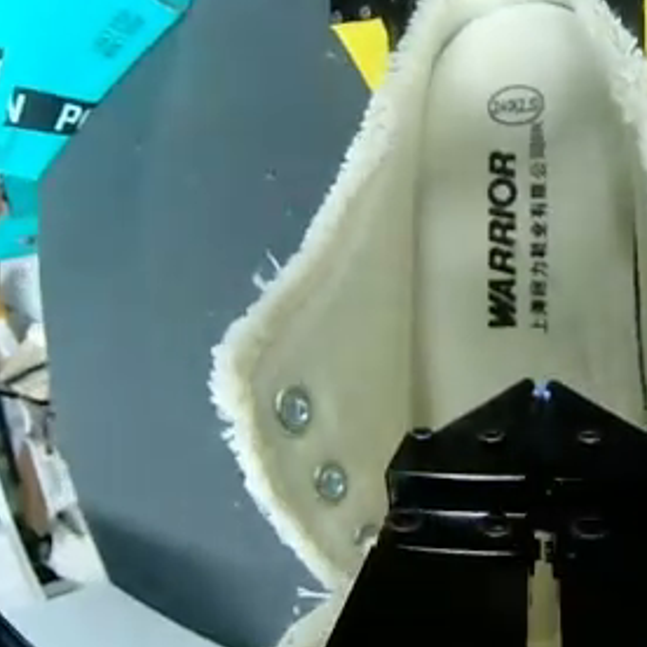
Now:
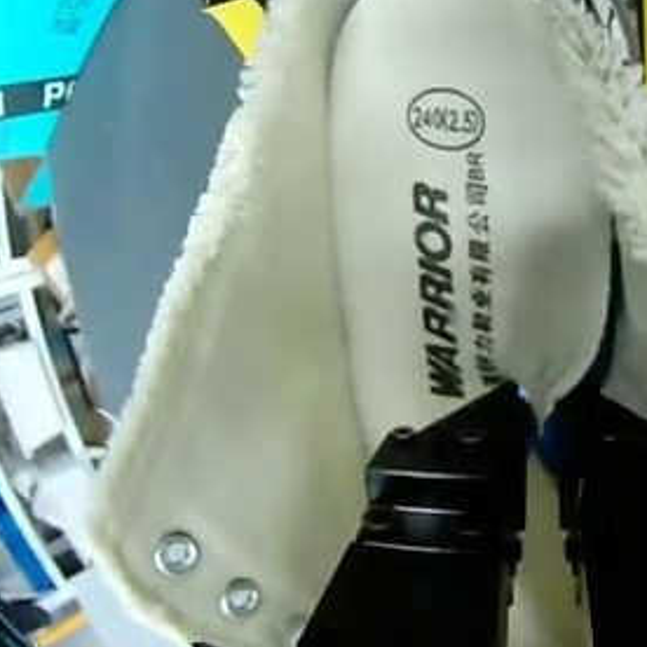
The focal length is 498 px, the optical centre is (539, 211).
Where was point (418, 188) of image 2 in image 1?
[493, 155]
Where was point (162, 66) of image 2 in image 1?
[205, 100]
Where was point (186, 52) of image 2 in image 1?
[236, 88]
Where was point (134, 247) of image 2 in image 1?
[139, 268]
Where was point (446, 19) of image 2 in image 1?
[516, 49]
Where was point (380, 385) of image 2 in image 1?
[437, 319]
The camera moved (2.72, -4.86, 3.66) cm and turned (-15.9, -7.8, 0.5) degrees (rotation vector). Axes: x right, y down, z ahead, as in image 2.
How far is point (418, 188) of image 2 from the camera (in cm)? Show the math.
Same point in image 1: (493, 155)
Lens distortion: small
Corrected for the turn = (493, 155) rotated by (15.9, 7.8, -0.5) degrees = (559, 7)
Parallax in y = 7 - 188 = -181 px
Pixels from centre = 7 - 211 = -204 px
Depth = (focal length * move down - pixels from centre * move ahead) / parallax = (498 * (-4.86) - (-204) * 3.66) / (-181) = (-2420.28 - (-746.64)) / (-181) = -1673.64 / (-181) = 9.2 cm
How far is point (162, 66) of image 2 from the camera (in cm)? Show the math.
Same point in image 1: (205, 100)
Lens distortion: too large to triangulate
Depth by eye ≈ 17.1 cm
